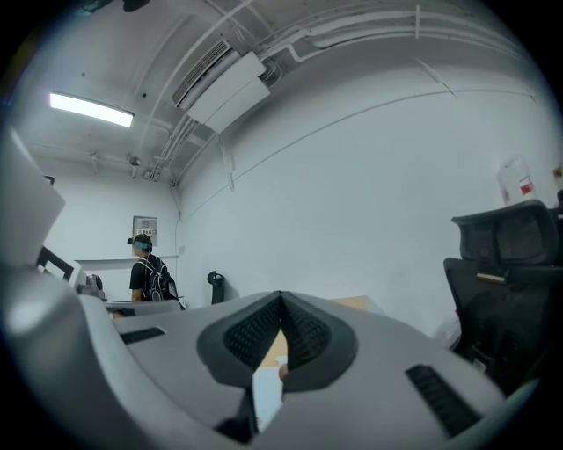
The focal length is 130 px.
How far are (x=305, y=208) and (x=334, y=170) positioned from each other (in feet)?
1.24

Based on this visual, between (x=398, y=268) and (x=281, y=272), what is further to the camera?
(x=281, y=272)

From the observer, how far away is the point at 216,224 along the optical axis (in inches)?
65.91

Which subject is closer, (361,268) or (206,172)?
(361,268)

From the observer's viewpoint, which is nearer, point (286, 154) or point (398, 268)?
point (398, 268)

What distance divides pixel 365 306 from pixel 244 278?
1.16m

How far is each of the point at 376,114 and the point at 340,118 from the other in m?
0.31

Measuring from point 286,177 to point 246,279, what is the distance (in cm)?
112.6

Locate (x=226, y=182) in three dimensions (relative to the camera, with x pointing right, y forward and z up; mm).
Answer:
(-738, 1621, 551)

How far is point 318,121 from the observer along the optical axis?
3.403 feet

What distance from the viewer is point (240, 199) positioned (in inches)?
57.57

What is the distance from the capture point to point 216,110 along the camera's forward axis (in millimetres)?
1179

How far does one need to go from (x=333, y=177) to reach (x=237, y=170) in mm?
1166

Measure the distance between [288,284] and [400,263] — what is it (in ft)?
2.85

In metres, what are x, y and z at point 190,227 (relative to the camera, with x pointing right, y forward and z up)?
(-1.661, 2.107, -0.053)

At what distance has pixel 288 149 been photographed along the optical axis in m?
1.18

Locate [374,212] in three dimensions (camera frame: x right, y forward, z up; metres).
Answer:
(0.624, 0.799, 0.082)

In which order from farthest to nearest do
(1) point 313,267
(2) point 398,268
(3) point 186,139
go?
(3) point 186,139
(1) point 313,267
(2) point 398,268

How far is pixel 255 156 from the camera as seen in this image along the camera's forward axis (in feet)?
4.60

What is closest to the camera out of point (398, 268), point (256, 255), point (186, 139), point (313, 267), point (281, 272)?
point (398, 268)

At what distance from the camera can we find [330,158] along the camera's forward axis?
3.200 ft

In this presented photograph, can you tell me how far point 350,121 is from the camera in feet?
2.92

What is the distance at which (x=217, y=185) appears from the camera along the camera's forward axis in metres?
1.73
